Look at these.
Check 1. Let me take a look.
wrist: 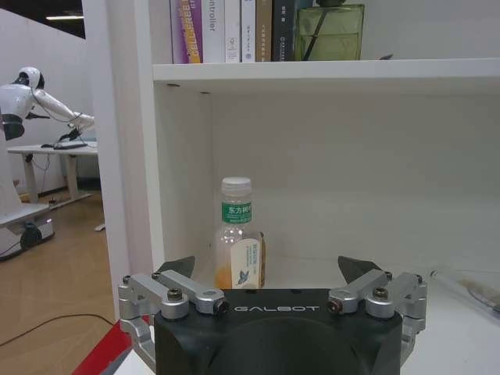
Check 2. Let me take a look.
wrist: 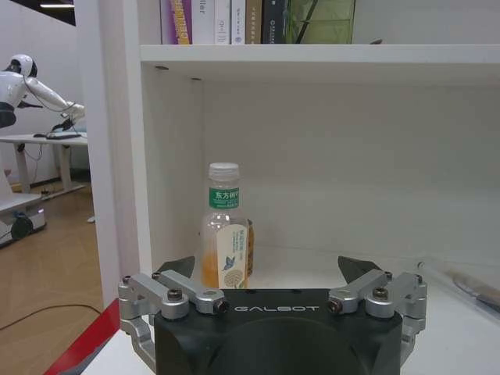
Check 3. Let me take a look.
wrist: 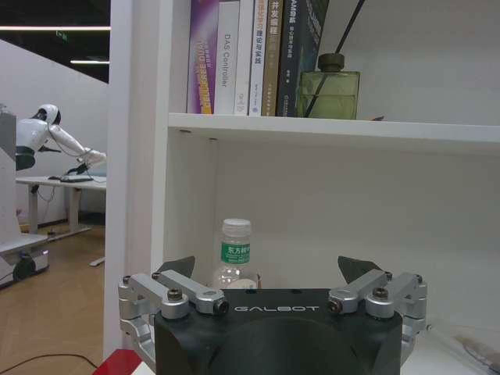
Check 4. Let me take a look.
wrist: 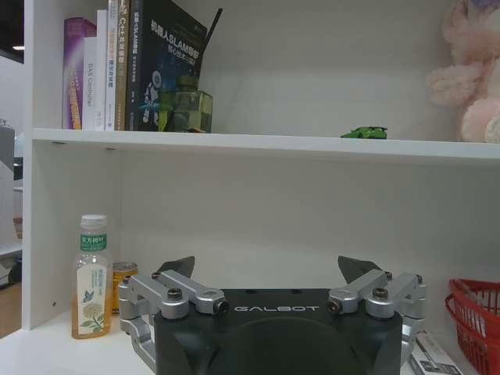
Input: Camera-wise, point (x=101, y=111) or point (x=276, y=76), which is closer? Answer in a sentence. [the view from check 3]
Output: Weighing point (x=101, y=111) against point (x=276, y=76) for camera distance, the nearer is point (x=276, y=76).
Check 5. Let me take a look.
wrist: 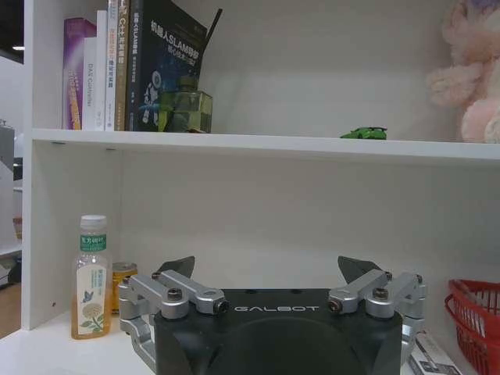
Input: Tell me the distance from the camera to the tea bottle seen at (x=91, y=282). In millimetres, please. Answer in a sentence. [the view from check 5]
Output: The tea bottle seen at (x=91, y=282) appears at a camera distance of 500mm.
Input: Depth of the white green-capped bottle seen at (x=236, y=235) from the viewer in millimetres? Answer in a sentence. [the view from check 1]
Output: The white green-capped bottle seen at (x=236, y=235) appears at a camera distance of 408mm.
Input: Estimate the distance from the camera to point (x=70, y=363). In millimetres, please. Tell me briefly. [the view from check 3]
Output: The range from the camera to point (x=70, y=363) is 1489mm.
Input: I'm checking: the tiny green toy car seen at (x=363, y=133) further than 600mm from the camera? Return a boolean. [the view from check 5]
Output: false
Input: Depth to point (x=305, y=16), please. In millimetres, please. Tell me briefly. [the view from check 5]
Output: Along the camera's viewing axis, point (x=305, y=16) is 621mm out.
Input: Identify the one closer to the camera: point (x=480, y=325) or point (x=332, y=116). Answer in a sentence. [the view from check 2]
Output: Of the two, point (x=480, y=325) and point (x=332, y=116), the one nearest the camera is point (x=480, y=325).
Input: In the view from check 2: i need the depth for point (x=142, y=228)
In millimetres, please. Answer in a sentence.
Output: The distance from the camera to point (x=142, y=228) comes out to 409mm.
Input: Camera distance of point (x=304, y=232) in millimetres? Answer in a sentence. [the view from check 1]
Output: The distance from the camera to point (x=304, y=232) comes out to 624mm.
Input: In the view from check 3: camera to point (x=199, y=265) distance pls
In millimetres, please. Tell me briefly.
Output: The camera is separated from point (x=199, y=265) by 582mm.
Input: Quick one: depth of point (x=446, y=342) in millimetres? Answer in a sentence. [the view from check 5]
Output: The distance from the camera to point (x=446, y=342) comes out to 561mm.
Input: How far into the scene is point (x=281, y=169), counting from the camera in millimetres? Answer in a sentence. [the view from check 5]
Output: As far as I can tell, point (x=281, y=169) is 648mm from the camera.
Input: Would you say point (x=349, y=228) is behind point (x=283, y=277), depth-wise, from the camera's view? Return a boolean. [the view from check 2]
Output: true
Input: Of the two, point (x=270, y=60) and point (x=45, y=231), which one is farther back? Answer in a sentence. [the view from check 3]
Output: Between point (x=270, y=60) and point (x=45, y=231), the more distant from the lens is point (x=45, y=231).
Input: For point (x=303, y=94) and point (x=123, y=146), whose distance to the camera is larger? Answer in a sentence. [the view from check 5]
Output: Of point (x=303, y=94) and point (x=123, y=146), the more remote from the camera is point (x=303, y=94).
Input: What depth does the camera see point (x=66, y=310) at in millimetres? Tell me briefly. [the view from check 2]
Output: The camera is separated from point (x=66, y=310) by 1577mm.
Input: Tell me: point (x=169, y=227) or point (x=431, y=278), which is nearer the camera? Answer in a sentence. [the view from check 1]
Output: Measured from the camera, the closer of point (x=169, y=227) and point (x=431, y=278) is point (x=169, y=227).
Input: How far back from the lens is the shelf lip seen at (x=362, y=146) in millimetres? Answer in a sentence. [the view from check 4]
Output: The camera sees the shelf lip seen at (x=362, y=146) at a depth of 387mm.
